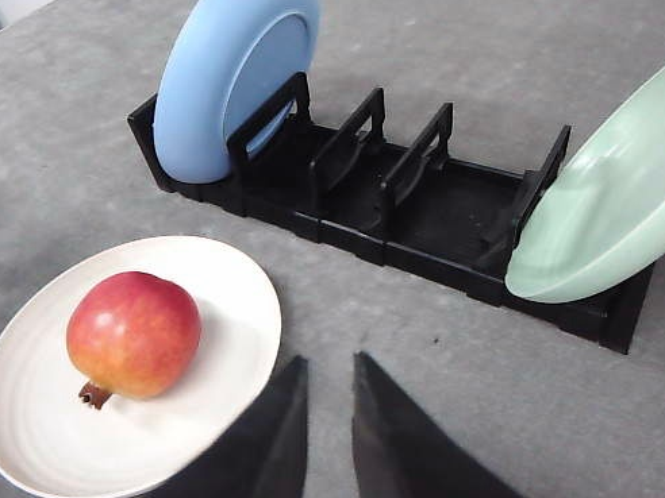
Prompt: distance from camera to the plate at [225, 298]? Roughly is fine.
Response: roughly 0.45 m

Prompt: distance from camera to the pomegranate at [131, 334]? Roughly is fine.
Response: roughly 0.36 m

Prompt: Quick check: width of the pomegranate at [131, 334]? Roughly is fine.
Response: roughly 0.08 m

